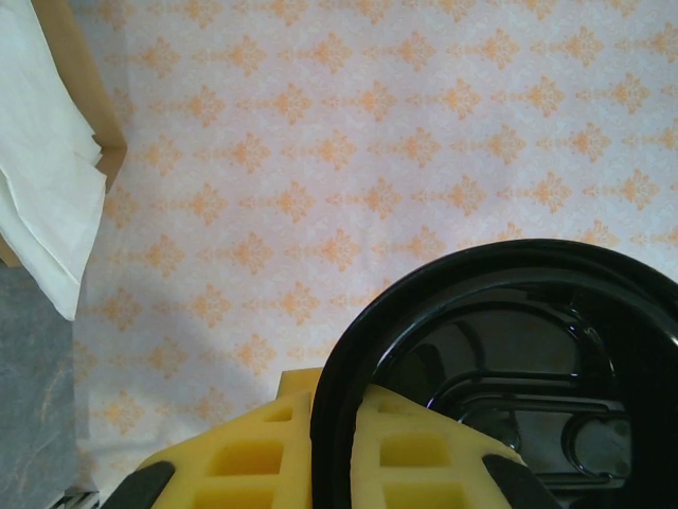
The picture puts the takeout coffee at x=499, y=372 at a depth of 0.100 m.
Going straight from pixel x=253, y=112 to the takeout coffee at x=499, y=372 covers 0.566 m.
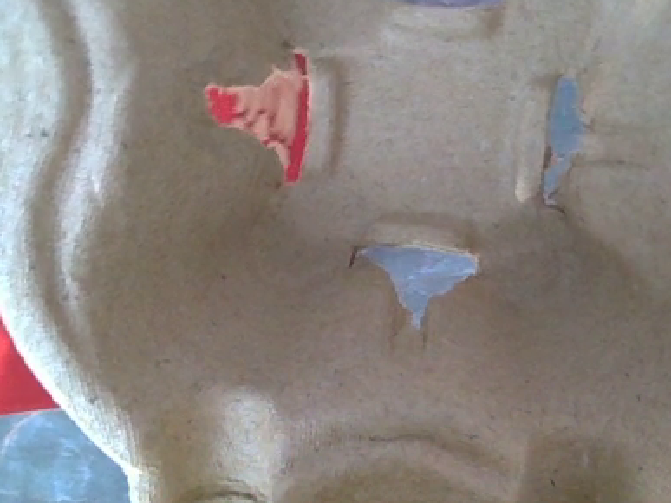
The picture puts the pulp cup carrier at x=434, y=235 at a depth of 0.114 m.
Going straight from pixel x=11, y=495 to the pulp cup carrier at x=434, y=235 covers 0.591 m.
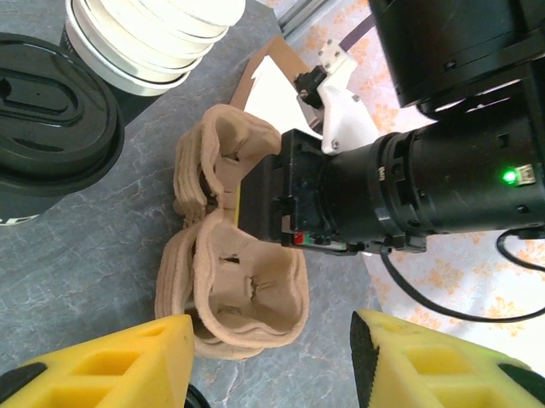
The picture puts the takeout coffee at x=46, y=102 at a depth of 0.163 m.
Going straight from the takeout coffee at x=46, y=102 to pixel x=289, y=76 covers 0.432 m.
